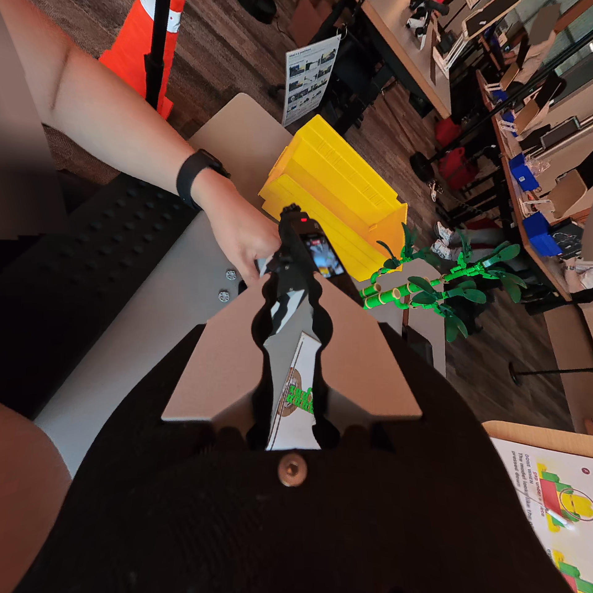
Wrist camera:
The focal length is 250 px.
I'm trying to tell which is farther from the camera, the yellow bin at column 337, row 199 or pixel column 500, row 373.

Pixel column 500, row 373

Let me know the depth of the instruction sheet at column 552, row 500. Round it.

~0.3 m

From the viewpoint of this shot, is the built green bamboo plant at column 430, row 291 under 0.1 m away? Return a boolean.

False

checking depth order, pixel column 477, row 146 or pixel column 291, row 28 nearer the camera?

Pixel column 291, row 28

how far the built green bamboo plant at column 430, row 291 from the yellow bin at column 337, row 199
Round it.

~0.4 m

